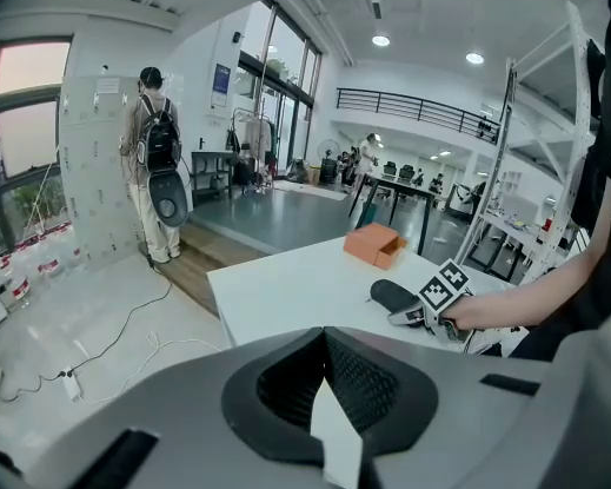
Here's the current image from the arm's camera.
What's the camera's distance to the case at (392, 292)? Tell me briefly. The distance between the lens and the case at (392, 292) is 430 mm.
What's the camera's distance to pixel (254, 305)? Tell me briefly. The distance between the lens and pixel (254, 305) is 409 mm.
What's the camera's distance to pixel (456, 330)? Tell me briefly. The distance between the lens and pixel (456, 330) is 276 mm.
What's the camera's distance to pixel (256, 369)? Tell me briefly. The distance between the lens and pixel (256, 369) is 62 mm.
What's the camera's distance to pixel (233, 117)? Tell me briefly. The distance between the lens and pixel (233, 117) is 2607 mm.
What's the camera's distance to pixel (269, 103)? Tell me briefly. The distance between the lens and pixel (269, 103) is 3411 mm.
